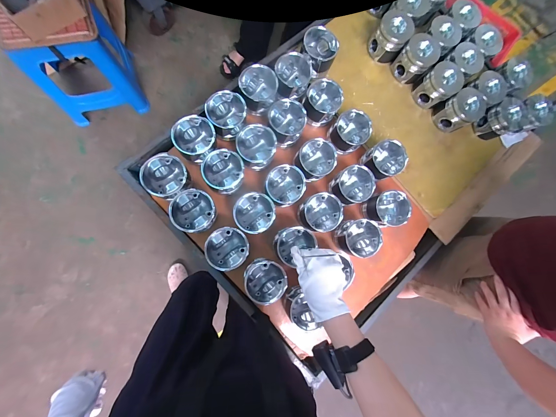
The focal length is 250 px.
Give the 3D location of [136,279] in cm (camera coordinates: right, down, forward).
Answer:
(-68.0, 34.0, 117.8)

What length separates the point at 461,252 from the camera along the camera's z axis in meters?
0.681

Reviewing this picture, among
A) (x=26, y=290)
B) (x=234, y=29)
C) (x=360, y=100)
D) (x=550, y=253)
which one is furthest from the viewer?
(x=234, y=29)

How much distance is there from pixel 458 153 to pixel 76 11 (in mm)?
1252

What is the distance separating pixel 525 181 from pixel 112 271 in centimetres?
213.9

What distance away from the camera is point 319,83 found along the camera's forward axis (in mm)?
608

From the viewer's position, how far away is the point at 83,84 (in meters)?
1.274

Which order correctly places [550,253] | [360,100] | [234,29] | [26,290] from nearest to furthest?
[550,253] → [360,100] → [26,290] → [234,29]

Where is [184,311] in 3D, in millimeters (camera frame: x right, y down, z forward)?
(-241, 264, 633)

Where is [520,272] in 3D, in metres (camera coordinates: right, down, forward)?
(0.528, 0.140, 0.535)

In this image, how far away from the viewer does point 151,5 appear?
1.126 m

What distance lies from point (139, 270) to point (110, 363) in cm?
42.1

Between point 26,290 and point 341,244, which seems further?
point 26,290

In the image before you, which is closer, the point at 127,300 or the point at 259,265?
the point at 259,265

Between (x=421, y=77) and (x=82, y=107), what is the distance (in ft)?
4.458

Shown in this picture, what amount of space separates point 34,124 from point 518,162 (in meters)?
1.918

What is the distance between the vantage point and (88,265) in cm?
112.7

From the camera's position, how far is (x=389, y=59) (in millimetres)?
706

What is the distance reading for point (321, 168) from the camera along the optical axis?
23.60 inches

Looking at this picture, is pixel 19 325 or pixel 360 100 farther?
pixel 19 325

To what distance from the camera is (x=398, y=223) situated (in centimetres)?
61.2

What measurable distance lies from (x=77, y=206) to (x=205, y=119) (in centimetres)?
99.1

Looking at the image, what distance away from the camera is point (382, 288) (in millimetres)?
675
